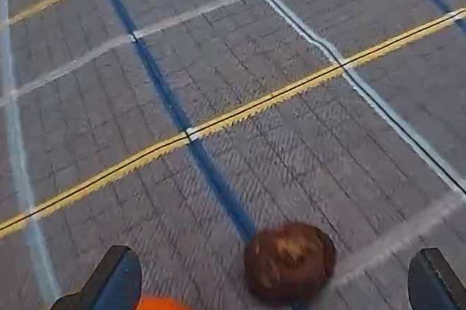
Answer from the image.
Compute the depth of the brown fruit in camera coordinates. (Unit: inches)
Roughly 6.8 inches from the viewpoint.
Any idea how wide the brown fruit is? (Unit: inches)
Looks like 1.5 inches.
